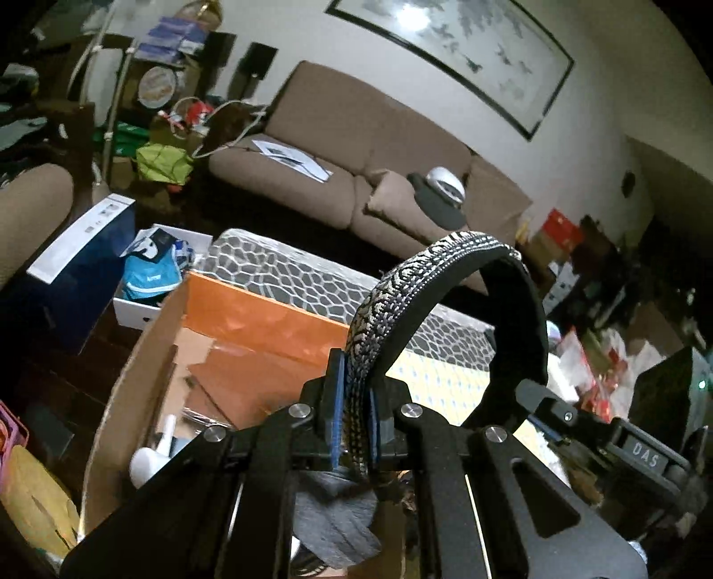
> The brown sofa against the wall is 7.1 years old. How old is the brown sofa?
7.1 years old
> how far away is the point at column 152, row 454 from the camera in this shot
About 15.5cm.
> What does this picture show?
A gripper holds up a curved, black-and-white patterned band in a cluttered living room, with an open cardboard box below and a brown sofa behind.
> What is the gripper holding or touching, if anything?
It is holding a curved black band with a black-and-white pattern on its outer side.
